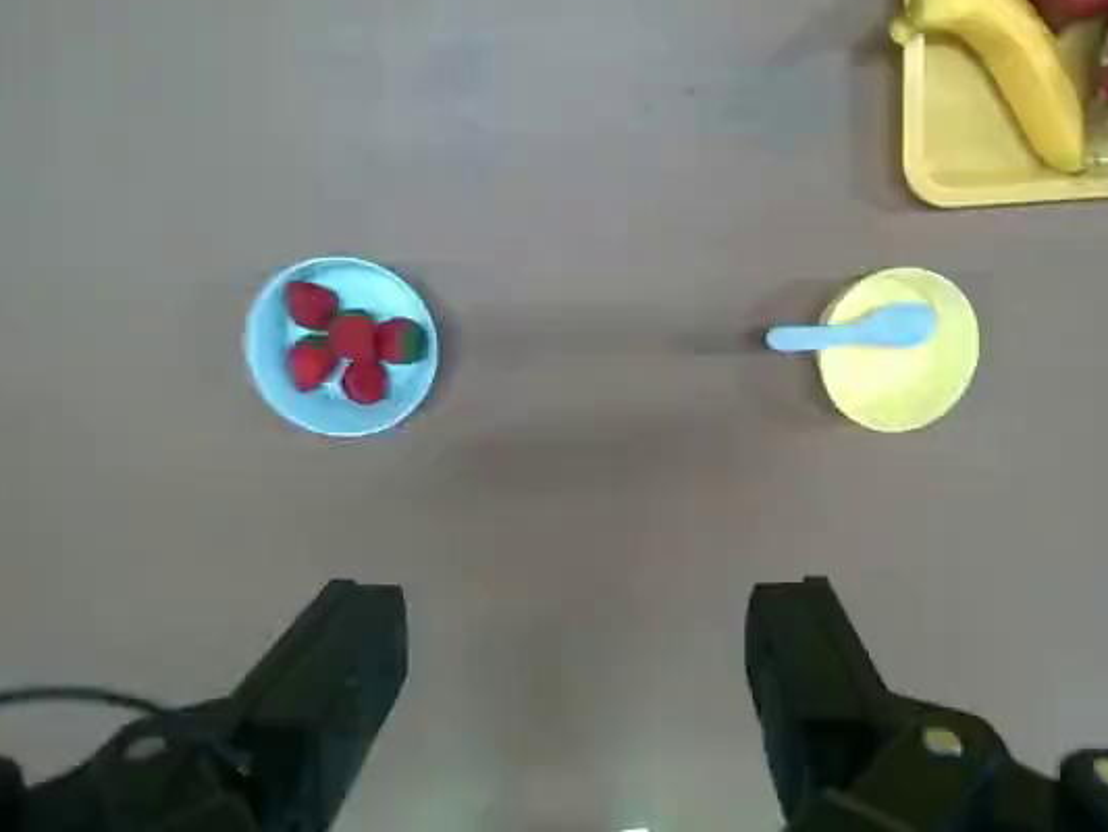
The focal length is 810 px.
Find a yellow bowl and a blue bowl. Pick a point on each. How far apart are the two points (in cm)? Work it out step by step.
Yellow bowl: pixel (892, 390), depth ~ 60.2 cm
Blue bowl: pixel (366, 286), depth ~ 54.8 cm
Difference in the image plane ~ 38.3 cm
Depth difference = 60.2 - 54.8 = 5.4 cm
Total distance = sqrt(difference in the image plane**2 + depth difference**2) = sqrt(38.3**2 + 5.4**2) = 38.7 cm
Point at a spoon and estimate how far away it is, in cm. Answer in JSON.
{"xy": [907, 323], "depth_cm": 58.8}
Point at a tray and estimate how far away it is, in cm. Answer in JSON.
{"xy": [967, 157], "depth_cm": 59.1}
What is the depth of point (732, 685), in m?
0.662
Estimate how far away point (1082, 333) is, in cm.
63.6
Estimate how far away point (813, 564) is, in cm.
64.7
